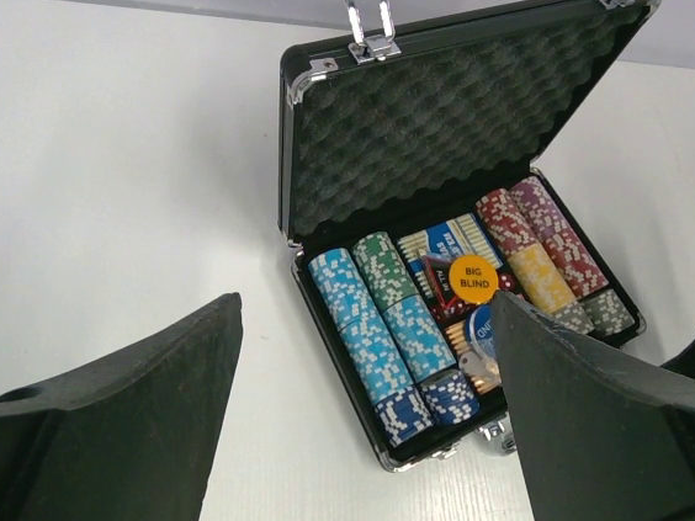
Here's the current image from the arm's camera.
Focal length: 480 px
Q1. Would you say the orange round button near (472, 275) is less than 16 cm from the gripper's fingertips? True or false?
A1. False

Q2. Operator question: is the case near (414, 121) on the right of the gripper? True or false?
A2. True

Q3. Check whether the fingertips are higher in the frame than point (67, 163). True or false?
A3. False

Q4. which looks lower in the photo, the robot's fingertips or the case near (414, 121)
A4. The robot's fingertips

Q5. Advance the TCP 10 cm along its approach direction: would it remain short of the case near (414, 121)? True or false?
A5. True

